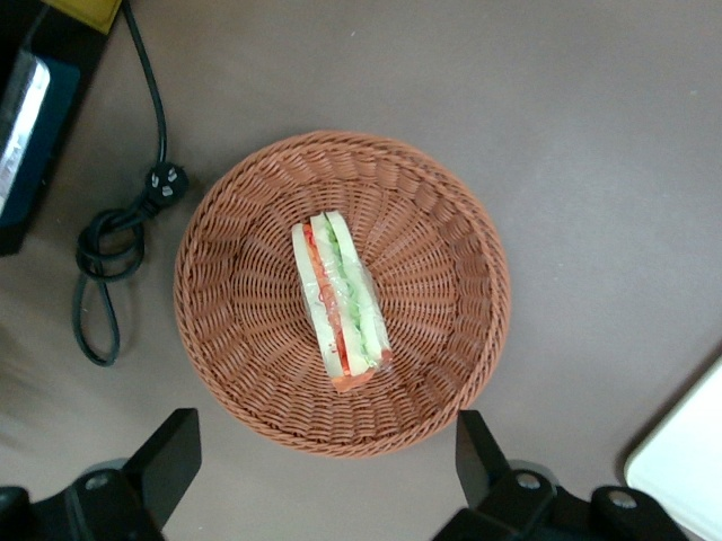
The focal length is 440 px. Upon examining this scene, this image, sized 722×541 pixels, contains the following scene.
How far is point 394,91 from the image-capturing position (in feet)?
1.29

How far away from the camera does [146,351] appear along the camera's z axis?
459 mm

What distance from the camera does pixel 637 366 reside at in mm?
435

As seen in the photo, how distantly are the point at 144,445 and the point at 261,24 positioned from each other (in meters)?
0.38

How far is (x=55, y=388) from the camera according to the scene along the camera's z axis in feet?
1.55

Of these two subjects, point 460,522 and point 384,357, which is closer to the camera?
point 460,522

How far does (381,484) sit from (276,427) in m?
0.15

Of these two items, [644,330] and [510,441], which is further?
[510,441]

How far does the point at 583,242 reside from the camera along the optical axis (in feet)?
1.35

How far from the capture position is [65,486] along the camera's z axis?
50.0 cm

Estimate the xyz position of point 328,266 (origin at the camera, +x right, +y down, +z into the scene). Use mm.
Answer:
(-28, -8, 355)

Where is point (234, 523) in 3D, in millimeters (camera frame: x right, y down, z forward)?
(-149, 284, 500)

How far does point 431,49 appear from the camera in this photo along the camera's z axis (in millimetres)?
383

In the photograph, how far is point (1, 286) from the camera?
1.478 ft

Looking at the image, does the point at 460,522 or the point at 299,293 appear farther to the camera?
the point at 299,293

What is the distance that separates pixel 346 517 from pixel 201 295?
11.79 inches

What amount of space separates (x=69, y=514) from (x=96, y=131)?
41.5 cm

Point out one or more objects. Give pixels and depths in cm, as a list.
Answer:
- basket (254, 304): 42.6 cm
- tray (684, 472): 45.2 cm
